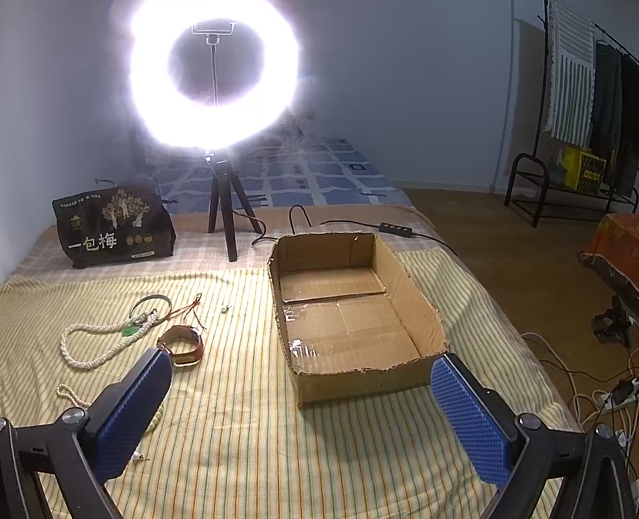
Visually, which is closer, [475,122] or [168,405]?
[168,405]

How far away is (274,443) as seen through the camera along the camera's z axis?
26.8cm

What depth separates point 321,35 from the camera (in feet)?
4.687

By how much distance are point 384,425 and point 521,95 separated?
2.370 metres

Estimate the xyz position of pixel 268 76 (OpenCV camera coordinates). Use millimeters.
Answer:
(-80, -300, 447)

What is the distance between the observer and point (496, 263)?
122.8 cm

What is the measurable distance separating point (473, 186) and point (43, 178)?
2.371 m

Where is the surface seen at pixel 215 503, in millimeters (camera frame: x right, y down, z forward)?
(-88, 219, 206)

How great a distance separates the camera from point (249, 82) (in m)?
0.449

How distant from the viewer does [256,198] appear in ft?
2.812

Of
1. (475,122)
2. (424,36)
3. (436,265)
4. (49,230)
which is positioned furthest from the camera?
(475,122)

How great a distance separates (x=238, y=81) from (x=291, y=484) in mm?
552

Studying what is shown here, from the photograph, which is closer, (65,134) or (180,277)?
(180,277)

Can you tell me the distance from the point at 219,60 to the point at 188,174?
72.0 centimetres

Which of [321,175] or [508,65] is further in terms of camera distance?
[508,65]

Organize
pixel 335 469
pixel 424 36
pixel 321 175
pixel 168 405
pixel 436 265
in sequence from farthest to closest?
1. pixel 424 36
2. pixel 321 175
3. pixel 436 265
4. pixel 168 405
5. pixel 335 469

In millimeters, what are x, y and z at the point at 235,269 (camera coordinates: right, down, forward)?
(-141, 16, 512)

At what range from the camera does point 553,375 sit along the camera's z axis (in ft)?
2.244

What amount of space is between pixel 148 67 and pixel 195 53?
8.0 cm

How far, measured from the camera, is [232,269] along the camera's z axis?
51.3 centimetres

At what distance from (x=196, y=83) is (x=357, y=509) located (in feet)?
1.996

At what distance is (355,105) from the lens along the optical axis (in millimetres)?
1675

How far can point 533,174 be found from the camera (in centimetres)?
169.7
